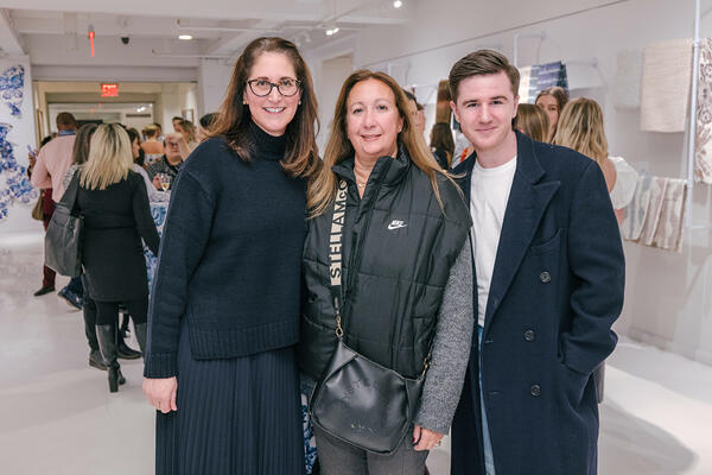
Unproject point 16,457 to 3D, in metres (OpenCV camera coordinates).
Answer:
(-1.73, 1.12, 3.04)

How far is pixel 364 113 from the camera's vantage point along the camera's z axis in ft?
5.38

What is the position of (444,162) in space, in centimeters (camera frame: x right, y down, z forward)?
(68, -58, 458)

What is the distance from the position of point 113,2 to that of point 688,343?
6.44 meters

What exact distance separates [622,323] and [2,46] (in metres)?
10.4

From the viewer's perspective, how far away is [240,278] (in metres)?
1.64

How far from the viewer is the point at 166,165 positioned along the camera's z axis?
4.77 meters

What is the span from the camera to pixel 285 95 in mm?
1707

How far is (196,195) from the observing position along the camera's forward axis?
62.8 inches

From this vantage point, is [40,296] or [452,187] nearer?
[452,187]

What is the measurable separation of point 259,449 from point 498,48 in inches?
204

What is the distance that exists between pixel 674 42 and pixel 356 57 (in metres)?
6.09

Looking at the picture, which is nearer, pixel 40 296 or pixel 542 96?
pixel 542 96

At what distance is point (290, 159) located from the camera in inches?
69.8

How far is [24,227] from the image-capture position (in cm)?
1149

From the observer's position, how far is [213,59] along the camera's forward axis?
12.9 metres

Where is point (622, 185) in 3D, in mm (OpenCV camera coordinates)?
(1736, -336, 3908)

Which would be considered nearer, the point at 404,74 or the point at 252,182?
the point at 252,182

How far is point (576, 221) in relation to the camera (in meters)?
1.57

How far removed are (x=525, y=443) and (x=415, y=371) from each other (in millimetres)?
379

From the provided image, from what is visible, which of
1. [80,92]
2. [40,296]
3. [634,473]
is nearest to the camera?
[634,473]

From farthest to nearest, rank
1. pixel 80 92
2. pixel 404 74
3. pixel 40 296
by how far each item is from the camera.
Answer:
pixel 80 92, pixel 404 74, pixel 40 296

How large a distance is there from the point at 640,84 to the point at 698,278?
1.45m
